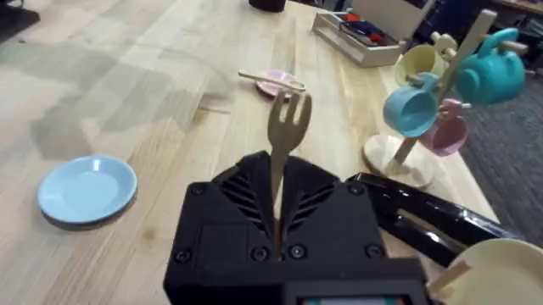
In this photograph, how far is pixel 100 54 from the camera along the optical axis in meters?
0.471

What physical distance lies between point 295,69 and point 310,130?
0.180 meters

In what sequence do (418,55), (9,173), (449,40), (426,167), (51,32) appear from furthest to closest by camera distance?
(51,32) → (426,167) → (418,55) → (449,40) → (9,173)

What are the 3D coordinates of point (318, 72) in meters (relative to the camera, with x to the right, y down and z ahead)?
(0.082, -0.144, 0.589)

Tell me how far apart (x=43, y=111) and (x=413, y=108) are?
0.423 meters

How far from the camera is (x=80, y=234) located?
0.862 ft

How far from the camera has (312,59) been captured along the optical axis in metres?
0.626

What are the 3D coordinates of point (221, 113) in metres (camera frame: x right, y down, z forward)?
(-0.074, -0.048, 0.429)

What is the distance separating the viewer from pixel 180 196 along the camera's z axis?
313 mm

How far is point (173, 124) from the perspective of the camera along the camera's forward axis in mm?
390

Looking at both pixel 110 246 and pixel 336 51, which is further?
pixel 336 51

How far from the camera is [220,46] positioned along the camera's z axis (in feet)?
1.900

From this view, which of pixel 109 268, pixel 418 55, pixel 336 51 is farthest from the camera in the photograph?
pixel 336 51

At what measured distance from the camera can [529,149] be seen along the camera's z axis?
227.1 centimetres

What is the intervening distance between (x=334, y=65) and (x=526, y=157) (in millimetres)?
2280

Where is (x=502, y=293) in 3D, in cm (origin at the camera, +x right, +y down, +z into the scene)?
(16.1, 10.3, 21.9)

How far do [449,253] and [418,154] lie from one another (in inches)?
6.43

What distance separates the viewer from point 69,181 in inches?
11.53

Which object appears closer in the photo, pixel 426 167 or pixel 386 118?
pixel 386 118

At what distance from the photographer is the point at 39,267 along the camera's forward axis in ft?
0.778

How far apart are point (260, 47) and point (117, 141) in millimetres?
363

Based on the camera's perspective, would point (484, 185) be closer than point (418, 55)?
No

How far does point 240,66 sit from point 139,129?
0.230 meters
